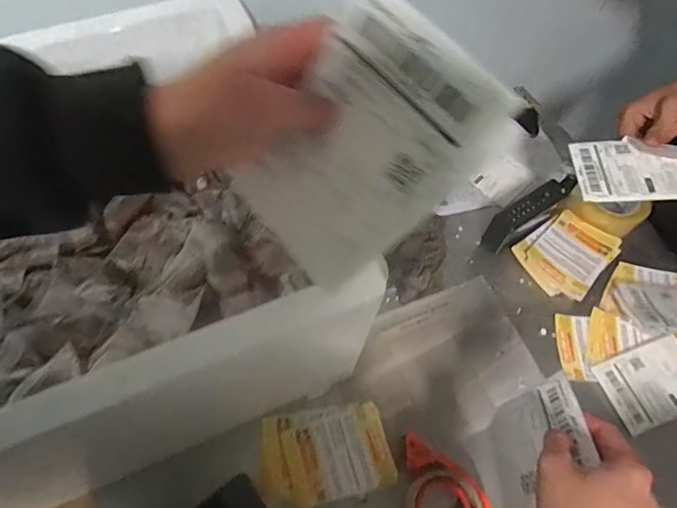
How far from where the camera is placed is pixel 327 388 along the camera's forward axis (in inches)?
26.89

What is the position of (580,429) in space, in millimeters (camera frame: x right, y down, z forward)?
(202, 147, 398)

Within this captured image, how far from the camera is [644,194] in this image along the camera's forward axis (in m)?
0.59

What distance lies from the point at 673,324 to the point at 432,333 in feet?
1.14

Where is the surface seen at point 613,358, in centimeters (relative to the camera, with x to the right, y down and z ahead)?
(41.2, 15.6, 71.1)

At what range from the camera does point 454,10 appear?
871 millimetres

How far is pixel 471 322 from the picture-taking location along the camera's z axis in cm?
74.2

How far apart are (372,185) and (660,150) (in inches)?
21.66

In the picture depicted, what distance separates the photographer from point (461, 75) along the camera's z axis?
0.23 meters

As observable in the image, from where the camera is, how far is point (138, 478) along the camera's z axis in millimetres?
605

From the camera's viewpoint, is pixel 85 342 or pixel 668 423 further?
pixel 668 423

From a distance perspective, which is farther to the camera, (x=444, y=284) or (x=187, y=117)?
(x=444, y=284)

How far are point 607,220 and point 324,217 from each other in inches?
27.21

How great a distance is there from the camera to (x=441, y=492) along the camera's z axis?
25.76 inches

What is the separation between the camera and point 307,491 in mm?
626

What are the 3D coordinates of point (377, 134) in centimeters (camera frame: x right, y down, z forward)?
(2.2, -6.8, 26.0)

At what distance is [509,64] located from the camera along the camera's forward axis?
0.92 meters

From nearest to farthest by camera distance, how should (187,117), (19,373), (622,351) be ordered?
(187,117) → (19,373) → (622,351)

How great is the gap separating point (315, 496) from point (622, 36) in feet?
3.57

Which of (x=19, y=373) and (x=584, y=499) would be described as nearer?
(x=584, y=499)

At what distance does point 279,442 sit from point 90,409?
348 millimetres

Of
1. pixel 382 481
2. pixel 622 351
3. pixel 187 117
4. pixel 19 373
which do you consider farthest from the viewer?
pixel 622 351

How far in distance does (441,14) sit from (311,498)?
0.86 meters
